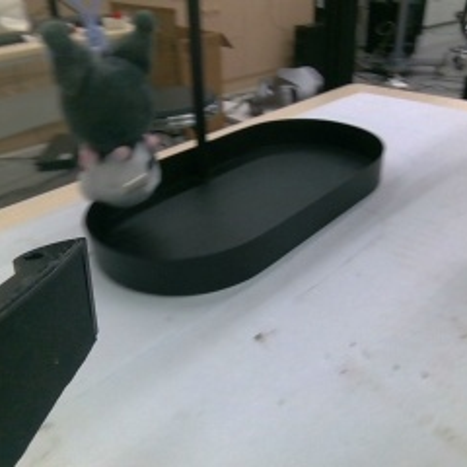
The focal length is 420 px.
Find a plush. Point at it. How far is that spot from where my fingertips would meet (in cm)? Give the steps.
Where the fingertips would meet: at (289, 261), depth ≈ 11.4 cm
Plush: at (102, 76), depth ≈ 26.4 cm
Forward = object depth − fingertip depth = 26.4 − 11.4 = 15.0 cm
Right of the fingertips ≈ -10.5 cm
Down from the fingertips ≈ -10.6 cm
Distance = √(forward² + right² + down²) = √(15.0² + (-10.5)² + (-10.6)²) = 21.2 cm
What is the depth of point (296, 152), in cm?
46.3
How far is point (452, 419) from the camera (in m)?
0.193
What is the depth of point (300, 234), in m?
0.310
